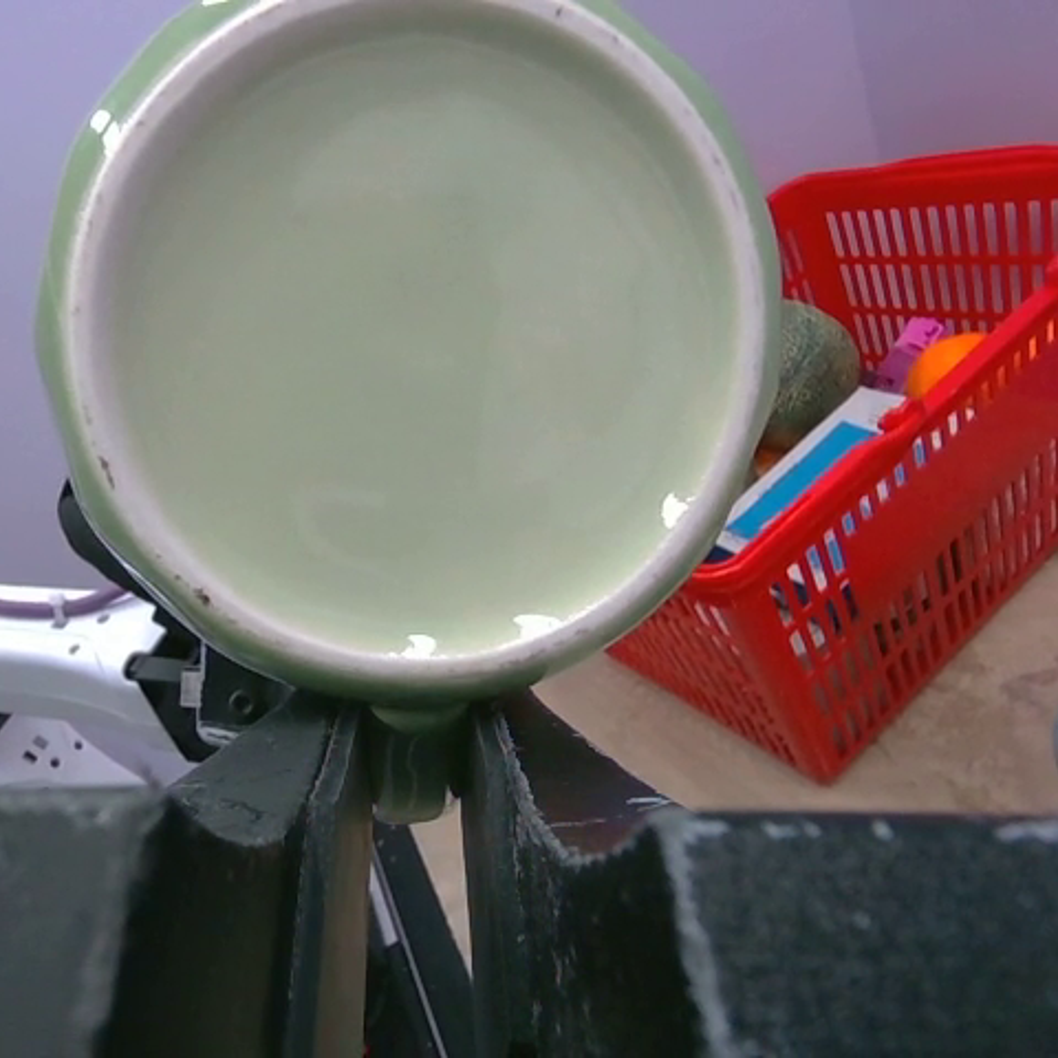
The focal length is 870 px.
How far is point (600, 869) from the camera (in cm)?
3.9
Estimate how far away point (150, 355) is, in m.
0.08
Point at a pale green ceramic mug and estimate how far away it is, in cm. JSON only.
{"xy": [406, 318], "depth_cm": 8.4}
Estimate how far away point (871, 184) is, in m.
0.72
